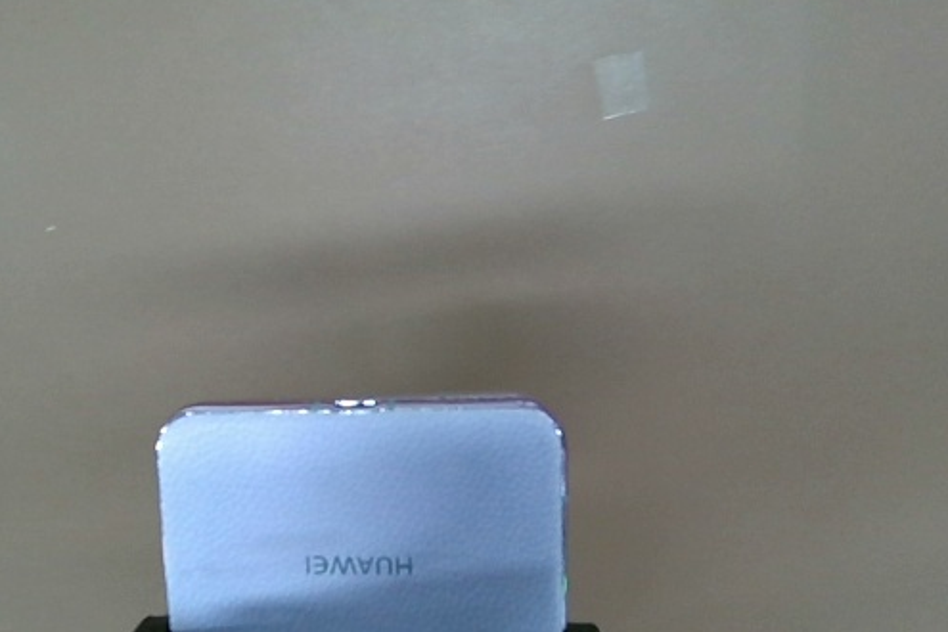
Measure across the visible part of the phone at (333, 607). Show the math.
Physical size ≈ 7.3 cm
Edge pixels: (169, 607), (564, 607)
Size in the image = 564 − 169 = 395 px
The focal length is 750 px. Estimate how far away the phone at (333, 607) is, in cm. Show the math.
Depth = focal length × physical size ÷ size in the image = 750 × 7.3 ÷ 395 = 13.9 cm
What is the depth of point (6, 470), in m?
0.469
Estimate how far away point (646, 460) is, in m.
0.446
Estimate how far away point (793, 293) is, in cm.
41.1
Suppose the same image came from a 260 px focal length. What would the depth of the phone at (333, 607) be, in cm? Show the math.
Depth = focal length × physical size ÷ size in the image = 260 × 7.3 ÷ 395 = 4.8 cm
